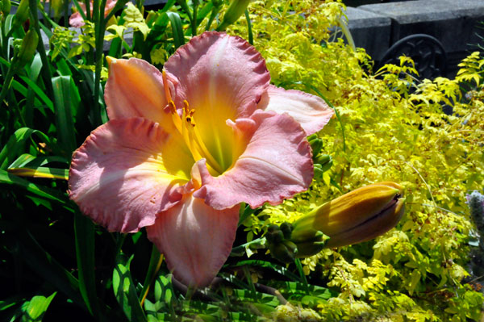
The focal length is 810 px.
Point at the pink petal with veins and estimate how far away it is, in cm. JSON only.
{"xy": [128, 173], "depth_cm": 42.4}
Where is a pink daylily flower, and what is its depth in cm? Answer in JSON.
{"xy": [194, 151], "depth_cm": 45.2}
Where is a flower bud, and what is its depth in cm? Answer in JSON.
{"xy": [351, 217], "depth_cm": 42.9}
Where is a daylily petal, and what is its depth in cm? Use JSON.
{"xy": [218, 86], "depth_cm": 46.1}
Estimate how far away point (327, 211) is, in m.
0.442
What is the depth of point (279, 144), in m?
0.419
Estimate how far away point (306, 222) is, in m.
0.446
